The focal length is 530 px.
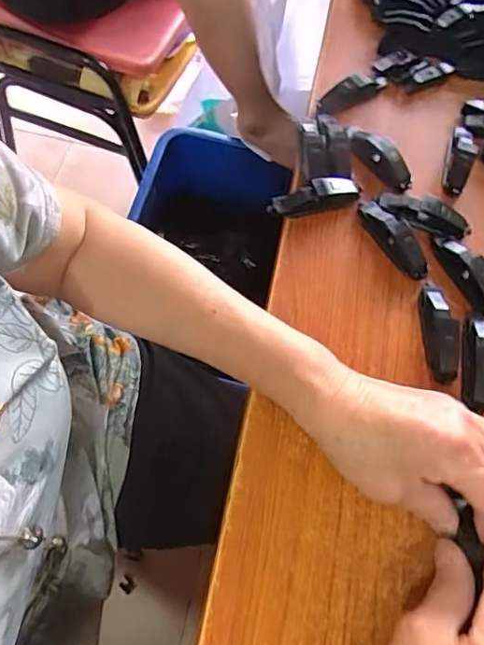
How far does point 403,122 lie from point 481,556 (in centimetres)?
38.6

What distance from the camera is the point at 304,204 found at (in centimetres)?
44.6

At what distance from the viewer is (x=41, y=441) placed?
0.953ft

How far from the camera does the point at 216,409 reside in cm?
46.7

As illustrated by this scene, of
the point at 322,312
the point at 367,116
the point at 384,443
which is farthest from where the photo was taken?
the point at 367,116

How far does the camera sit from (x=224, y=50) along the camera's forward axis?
66.7 centimetres

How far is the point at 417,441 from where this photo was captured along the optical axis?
31.0 cm

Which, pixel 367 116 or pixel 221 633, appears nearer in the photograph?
pixel 221 633

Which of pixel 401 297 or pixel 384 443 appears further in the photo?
pixel 401 297

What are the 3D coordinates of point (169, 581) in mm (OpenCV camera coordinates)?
(-118, 421, 881)

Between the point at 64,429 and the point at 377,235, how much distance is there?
28.6 centimetres

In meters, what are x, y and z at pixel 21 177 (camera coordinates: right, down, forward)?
(-0.126, -0.083, 0.297)

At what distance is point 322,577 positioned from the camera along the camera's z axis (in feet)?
1.119

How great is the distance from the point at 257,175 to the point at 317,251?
46.4 centimetres

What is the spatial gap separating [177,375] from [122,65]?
53.8 cm

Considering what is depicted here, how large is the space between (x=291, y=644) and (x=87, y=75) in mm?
786

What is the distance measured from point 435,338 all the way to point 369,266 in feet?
0.257

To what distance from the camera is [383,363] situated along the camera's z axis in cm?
40.7

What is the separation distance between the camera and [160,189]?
0.888 meters

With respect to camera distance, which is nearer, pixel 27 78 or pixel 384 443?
pixel 384 443

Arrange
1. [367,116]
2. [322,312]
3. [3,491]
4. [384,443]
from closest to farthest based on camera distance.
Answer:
[3,491], [384,443], [322,312], [367,116]

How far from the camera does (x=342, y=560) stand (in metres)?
0.345

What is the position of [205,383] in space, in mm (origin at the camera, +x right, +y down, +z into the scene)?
(-33, 54, 477)
